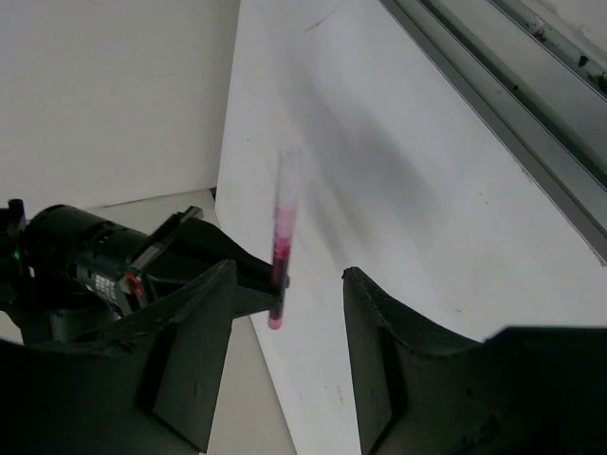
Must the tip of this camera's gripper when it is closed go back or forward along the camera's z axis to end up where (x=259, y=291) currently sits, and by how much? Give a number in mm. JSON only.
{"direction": "forward", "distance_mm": 68}

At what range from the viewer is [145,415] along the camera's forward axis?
0.225ft

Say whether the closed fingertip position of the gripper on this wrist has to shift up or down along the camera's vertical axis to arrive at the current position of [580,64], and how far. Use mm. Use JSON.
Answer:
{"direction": "up", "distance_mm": 101}

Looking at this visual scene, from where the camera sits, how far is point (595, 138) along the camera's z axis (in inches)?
7.34

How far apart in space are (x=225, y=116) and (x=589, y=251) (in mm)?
752

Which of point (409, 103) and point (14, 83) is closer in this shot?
point (409, 103)

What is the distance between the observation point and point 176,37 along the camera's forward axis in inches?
25.02

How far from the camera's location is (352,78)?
35.2 cm

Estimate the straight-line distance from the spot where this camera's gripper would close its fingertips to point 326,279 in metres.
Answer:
0.328

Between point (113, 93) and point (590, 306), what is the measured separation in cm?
74.8

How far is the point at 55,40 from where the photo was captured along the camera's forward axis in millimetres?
564

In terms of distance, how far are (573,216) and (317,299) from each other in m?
0.350

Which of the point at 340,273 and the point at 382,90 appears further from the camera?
the point at 340,273

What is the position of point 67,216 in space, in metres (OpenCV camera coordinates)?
(-0.178, -0.011, 0.279)

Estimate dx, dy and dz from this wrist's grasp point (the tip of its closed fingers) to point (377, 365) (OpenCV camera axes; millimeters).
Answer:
(22, 12, -69)

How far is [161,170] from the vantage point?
878 millimetres

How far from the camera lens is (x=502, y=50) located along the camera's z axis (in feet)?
0.728

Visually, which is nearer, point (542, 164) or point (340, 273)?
point (542, 164)

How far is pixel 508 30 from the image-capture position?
21.7 centimetres

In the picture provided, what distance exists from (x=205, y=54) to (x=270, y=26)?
24.3 centimetres

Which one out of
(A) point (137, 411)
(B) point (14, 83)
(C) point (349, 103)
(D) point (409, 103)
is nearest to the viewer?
(A) point (137, 411)

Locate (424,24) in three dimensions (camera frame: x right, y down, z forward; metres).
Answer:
(0.088, -0.150, 0.268)

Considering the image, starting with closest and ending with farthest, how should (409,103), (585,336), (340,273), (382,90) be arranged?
(585,336)
(409,103)
(382,90)
(340,273)

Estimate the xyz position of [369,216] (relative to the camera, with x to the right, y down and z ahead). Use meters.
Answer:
(0.064, -0.014, 0.365)

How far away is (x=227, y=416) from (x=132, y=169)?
568 mm

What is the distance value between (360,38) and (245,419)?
0.697 meters

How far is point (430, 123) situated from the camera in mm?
276
